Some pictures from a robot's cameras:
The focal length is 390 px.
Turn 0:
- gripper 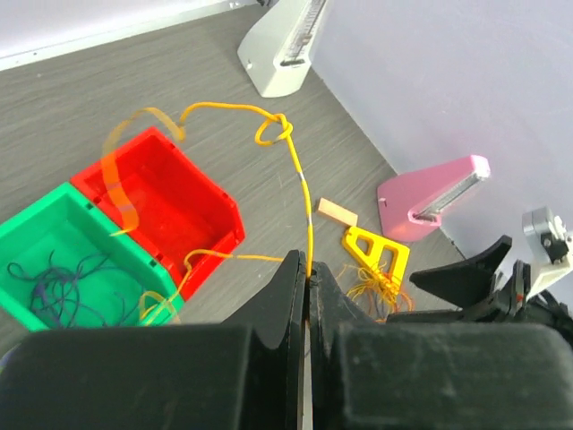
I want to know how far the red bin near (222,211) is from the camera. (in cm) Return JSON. {"answer_cm": 50.9}
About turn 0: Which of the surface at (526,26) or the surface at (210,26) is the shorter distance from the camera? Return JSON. {"answer": "surface at (526,26)"}
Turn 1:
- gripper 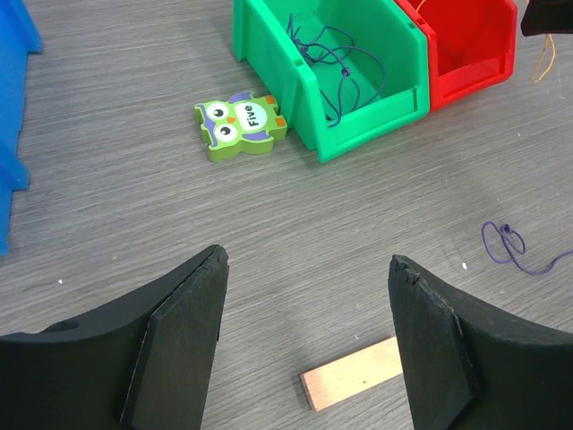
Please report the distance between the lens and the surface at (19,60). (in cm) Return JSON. {"answer_cm": 32.9}
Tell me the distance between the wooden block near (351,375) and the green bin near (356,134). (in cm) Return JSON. {"answer_cm": 18.3}
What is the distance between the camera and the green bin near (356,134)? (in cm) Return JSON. {"answer_cm": 31.5}
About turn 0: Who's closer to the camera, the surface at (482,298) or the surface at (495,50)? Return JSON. {"answer": "surface at (482,298)"}
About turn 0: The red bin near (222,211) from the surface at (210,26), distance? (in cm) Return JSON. {"answer_cm": 38.2}
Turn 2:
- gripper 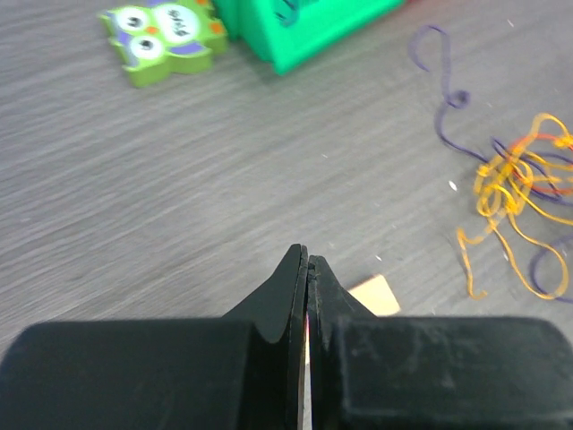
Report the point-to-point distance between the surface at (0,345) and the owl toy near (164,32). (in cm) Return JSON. {"answer_cm": 20.5}
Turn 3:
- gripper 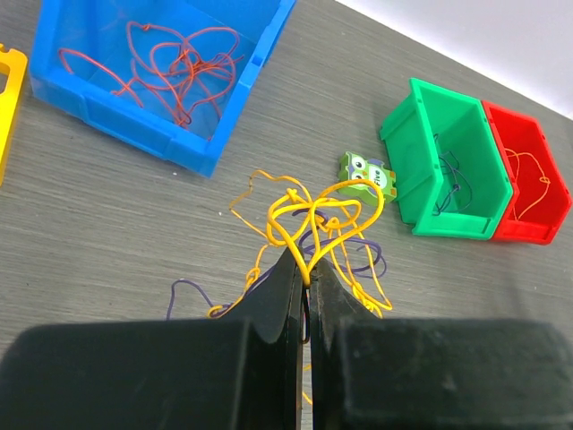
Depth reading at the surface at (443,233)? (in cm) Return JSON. {"answer_cm": 42.7}
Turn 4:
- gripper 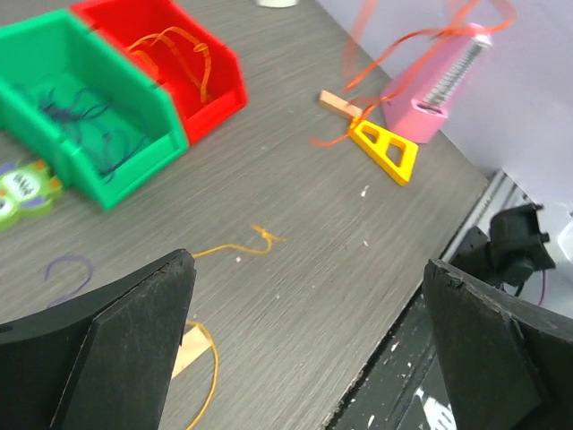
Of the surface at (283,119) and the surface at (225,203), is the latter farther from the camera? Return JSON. {"answer": false}
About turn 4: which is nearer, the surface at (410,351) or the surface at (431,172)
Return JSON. {"answer": "surface at (410,351)"}
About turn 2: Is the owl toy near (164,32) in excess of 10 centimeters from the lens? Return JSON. {"answer": true}
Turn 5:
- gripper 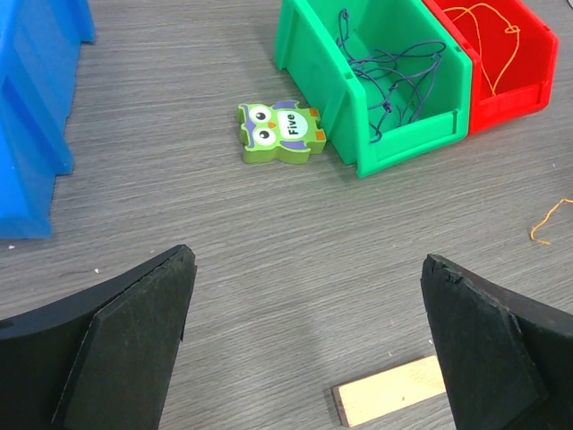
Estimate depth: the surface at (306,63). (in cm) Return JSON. {"answer_cm": 33.2}
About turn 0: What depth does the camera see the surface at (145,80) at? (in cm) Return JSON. {"answer_cm": 59.8}
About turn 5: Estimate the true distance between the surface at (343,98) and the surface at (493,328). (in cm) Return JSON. {"answer_cm": 23.0}
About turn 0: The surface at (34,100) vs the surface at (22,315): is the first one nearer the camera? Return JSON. {"answer": false}
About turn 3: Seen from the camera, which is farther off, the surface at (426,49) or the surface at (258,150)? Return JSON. {"answer": "surface at (426,49)"}
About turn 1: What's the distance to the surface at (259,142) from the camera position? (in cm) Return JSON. {"answer_cm": 32.2}
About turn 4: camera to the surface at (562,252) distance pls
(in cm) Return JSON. {"answer_cm": 43.2}
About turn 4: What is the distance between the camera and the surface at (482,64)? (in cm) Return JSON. {"answer_cm": 69.1}
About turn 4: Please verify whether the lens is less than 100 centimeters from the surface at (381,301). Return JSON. {"answer": true}
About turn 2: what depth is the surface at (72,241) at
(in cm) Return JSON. {"answer_cm": 23.2}
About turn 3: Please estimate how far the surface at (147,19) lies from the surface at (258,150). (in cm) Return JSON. {"answer_cm": 18.6}
